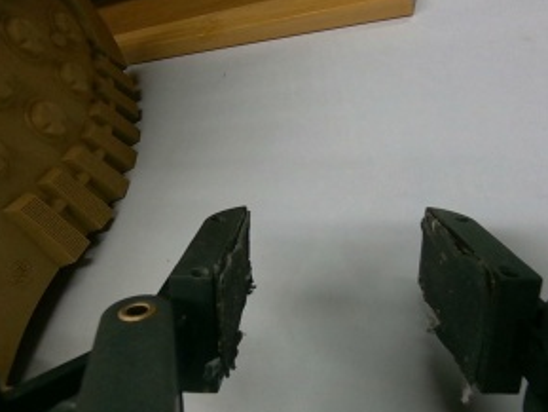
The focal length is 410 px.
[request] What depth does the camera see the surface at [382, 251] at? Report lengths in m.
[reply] 0.123 metres
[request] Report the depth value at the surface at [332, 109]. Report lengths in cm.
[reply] 16.8 centimetres
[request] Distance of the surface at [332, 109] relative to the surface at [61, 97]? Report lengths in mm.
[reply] 108 millimetres
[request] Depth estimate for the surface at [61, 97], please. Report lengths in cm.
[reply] 17.0 centimetres
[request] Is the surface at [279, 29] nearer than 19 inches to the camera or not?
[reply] Yes
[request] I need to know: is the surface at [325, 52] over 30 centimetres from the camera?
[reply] No
